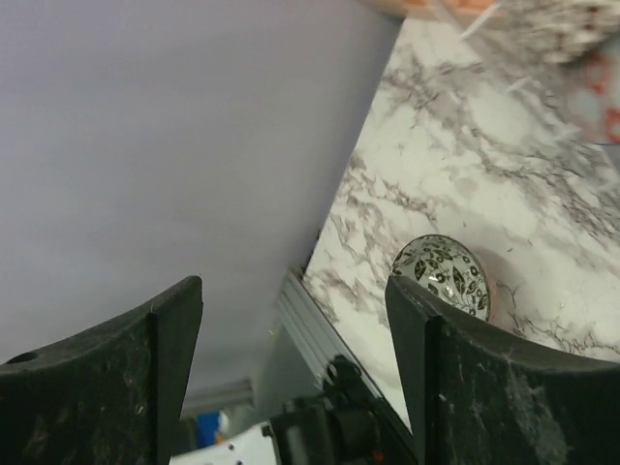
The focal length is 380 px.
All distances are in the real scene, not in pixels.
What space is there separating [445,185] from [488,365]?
38.1cm

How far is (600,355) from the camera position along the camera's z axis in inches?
11.51

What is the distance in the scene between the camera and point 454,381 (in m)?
0.081

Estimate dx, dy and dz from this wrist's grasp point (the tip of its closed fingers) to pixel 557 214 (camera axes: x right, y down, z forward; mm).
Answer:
(217, -35, 174)

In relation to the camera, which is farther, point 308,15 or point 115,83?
point 308,15

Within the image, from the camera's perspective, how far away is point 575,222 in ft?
1.021

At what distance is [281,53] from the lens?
486mm

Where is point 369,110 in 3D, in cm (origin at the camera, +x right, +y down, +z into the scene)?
(8.1, -17.3, 53.3)

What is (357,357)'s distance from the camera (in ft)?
1.719

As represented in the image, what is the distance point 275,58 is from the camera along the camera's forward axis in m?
0.487

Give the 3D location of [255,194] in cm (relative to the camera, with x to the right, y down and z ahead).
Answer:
(-8.5, -6.0, 57.3)

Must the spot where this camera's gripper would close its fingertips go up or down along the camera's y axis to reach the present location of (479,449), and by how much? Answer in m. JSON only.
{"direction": "down", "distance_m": 0.024}

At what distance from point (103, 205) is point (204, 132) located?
16.3cm

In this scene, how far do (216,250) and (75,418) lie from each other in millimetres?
545

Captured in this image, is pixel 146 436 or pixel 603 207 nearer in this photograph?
pixel 146 436

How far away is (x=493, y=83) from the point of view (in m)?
0.380

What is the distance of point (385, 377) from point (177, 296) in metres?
0.417

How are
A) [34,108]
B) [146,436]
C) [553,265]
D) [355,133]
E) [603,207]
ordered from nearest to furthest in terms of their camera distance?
[146,436], [603,207], [553,265], [34,108], [355,133]

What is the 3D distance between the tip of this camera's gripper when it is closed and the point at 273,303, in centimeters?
57.4

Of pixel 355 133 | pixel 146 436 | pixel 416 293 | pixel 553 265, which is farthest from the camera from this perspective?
pixel 355 133

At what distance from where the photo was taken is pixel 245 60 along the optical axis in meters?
0.474

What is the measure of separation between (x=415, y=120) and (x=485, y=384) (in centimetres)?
43.9

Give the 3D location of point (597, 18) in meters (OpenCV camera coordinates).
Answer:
(0.222, -0.167, 0.294)

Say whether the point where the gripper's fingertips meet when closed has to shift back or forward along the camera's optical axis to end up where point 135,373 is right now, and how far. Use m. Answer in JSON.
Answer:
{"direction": "back", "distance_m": 0.061}

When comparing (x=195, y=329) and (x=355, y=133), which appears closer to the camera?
(x=195, y=329)

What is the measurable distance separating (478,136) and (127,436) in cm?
40.0

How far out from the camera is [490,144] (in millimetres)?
379
